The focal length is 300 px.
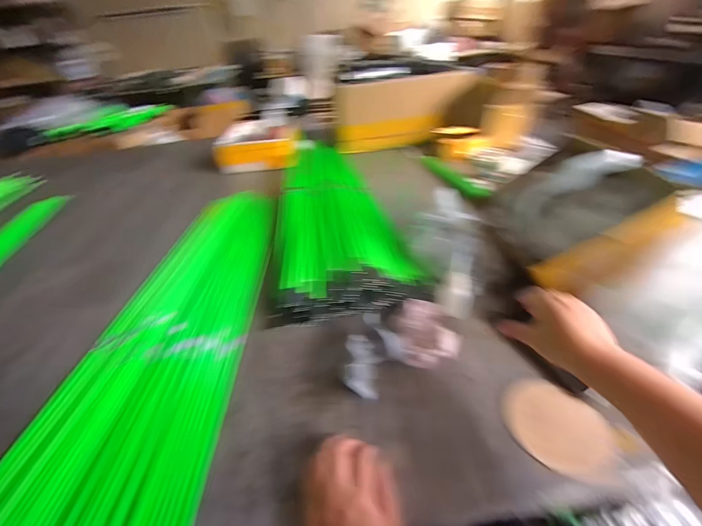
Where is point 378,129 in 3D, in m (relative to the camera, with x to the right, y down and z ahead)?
(0.102, -0.492, 1.087)

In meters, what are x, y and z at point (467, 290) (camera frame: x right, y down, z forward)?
(0.184, 0.044, 0.466)

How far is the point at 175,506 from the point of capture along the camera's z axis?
0.330 metres

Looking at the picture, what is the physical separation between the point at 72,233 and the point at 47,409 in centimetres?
63.6

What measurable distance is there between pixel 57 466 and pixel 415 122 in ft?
3.938

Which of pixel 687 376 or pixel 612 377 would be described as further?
pixel 687 376

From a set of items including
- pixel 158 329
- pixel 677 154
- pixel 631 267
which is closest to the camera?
pixel 631 267

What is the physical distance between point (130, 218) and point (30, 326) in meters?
0.424

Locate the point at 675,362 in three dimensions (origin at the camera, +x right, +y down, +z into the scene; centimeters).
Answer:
(40.9, 12.5, 37.2)

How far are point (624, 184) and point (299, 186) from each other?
27.70 inches

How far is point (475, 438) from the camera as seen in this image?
0.357 meters

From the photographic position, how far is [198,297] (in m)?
0.587

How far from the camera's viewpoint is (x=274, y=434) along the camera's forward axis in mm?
387

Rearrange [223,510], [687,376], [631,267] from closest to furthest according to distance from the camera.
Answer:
[223,510], [687,376], [631,267]

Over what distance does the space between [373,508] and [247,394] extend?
0.739ft

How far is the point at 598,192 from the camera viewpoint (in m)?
0.490

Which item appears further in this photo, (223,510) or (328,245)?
(328,245)

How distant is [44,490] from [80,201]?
93.7cm

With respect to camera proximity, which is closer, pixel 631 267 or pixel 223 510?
pixel 223 510

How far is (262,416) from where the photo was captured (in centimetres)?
40.4

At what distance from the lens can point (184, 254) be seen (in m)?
0.719

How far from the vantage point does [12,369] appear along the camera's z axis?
21.18 inches

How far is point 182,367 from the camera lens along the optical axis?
0.465m
